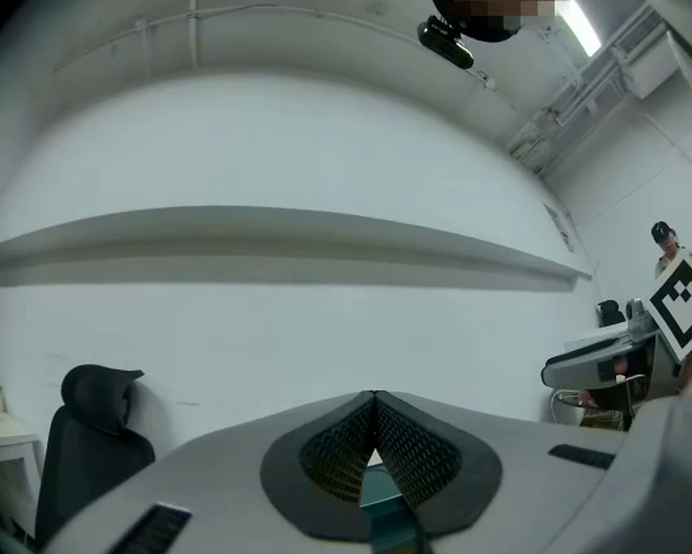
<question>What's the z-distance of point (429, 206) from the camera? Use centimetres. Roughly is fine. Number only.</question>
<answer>70</answer>
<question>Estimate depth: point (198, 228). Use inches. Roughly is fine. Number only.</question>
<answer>22</answer>
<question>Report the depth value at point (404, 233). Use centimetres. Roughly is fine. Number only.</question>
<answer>67</answer>
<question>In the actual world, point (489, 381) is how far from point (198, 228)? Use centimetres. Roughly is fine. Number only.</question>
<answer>120</answer>
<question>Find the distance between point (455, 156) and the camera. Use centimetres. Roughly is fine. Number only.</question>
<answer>104</answer>
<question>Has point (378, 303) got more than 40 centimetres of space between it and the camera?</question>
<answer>Yes</answer>
